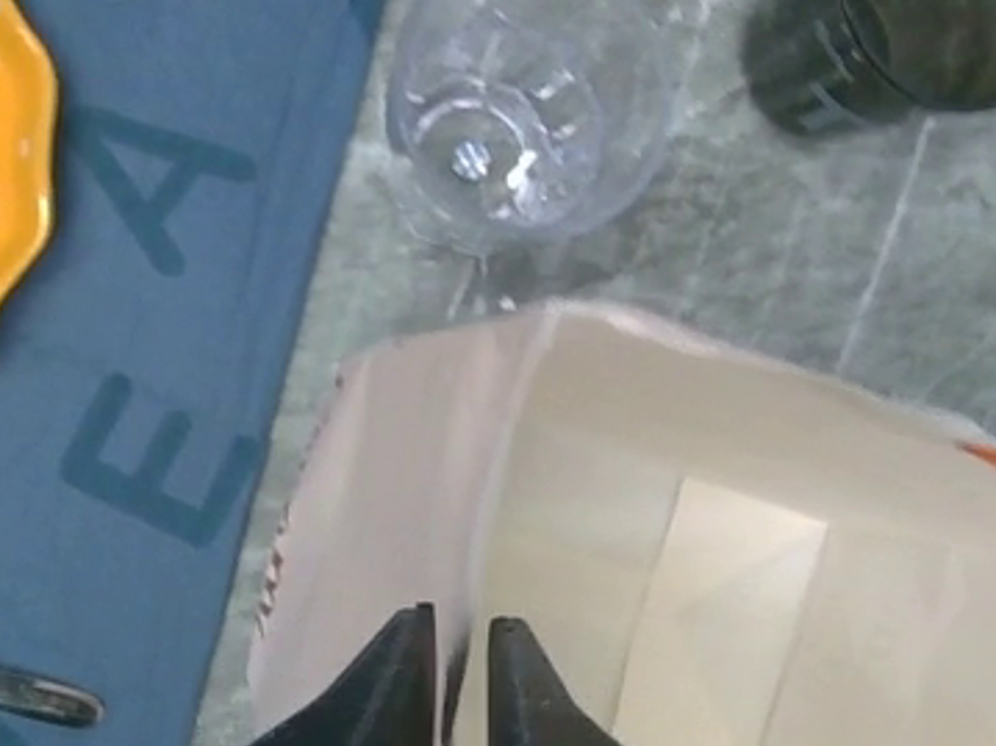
Operator: my fingertips and the dark cup @ [930, 1]: how far apart? Roughly is fine.
Robot: 364 mm
Operator: How far does the blue placemat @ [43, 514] lie from the point of view of this shot? Roughly is fine.
Robot: 365 mm
Operator: how far sideways is the blue placemat from the tool tip
Roughly is fine.
Robot: Left 151 mm
